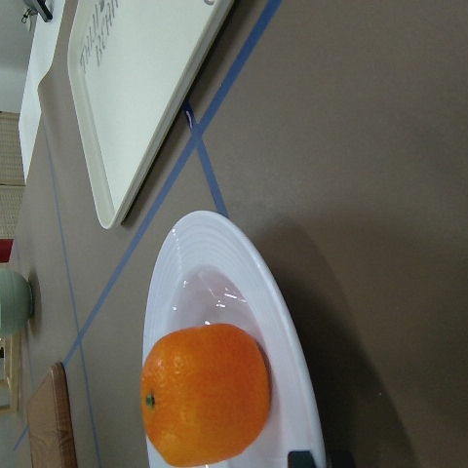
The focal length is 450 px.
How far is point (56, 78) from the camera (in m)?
0.651
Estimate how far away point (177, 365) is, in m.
0.200
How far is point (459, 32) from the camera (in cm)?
16.0
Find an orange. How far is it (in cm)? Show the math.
Pixel: (205, 375)
Edge pixels: (141, 405), (269, 383)
Apparent size = sqrt((269 - 141)^2 + (405 - 383)^2) = 130 px
Real size ≈ 5.9 cm
Distance = focal length * real size / apparent size = 450 * 5.9 / 130 = 20.4 cm
